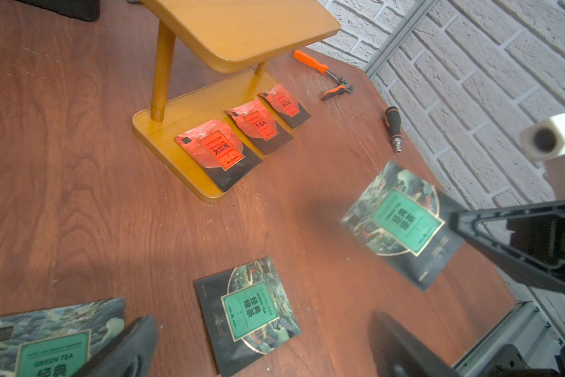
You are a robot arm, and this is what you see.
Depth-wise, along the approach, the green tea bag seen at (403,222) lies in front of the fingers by 0.108 m.
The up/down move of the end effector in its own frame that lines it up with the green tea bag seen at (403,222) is 0.026 m down.
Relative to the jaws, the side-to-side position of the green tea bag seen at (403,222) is 0.123 m right.
